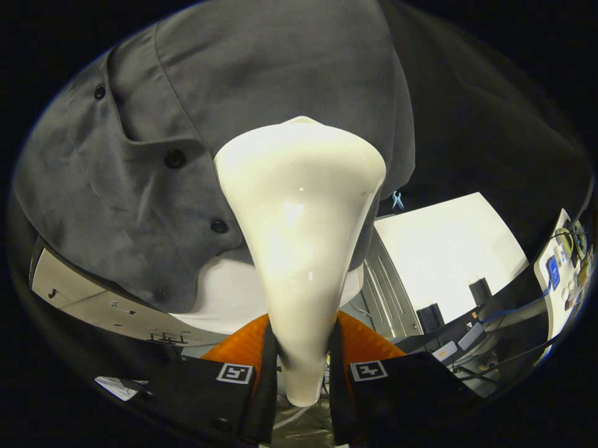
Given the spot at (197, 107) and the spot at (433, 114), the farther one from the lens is the spot at (433, 114).
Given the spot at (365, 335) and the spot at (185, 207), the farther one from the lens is the spot at (185, 207).
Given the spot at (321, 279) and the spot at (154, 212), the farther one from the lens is the spot at (154, 212).
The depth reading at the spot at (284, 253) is 107 mm.
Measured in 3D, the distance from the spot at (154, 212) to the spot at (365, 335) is 170 mm.
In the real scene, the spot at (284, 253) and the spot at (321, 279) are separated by 25 mm, point to point.
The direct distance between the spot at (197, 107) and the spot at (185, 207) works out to 81 mm.
